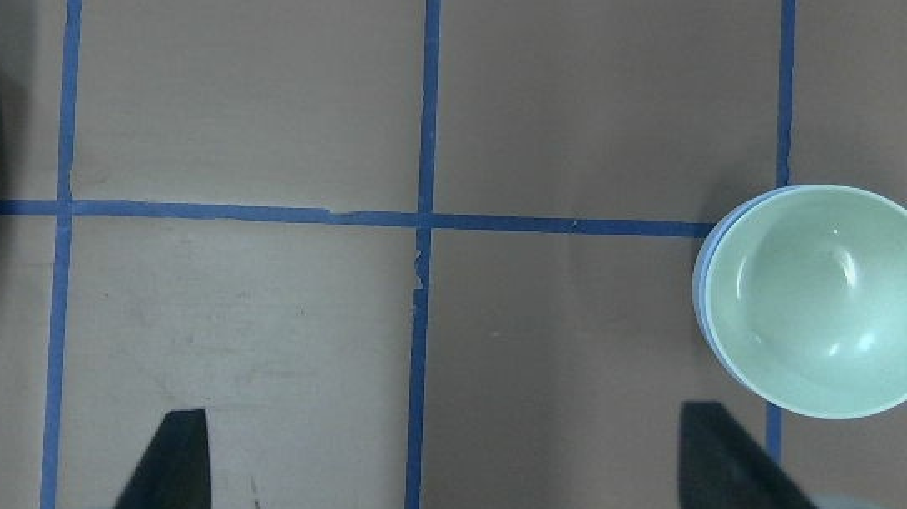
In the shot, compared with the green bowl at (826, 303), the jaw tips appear lower.
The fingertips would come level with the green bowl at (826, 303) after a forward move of 34.1 centimetres.
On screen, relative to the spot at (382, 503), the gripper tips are higher.
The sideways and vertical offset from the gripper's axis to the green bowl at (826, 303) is 27.9 centimetres right and 8.5 centimetres down.
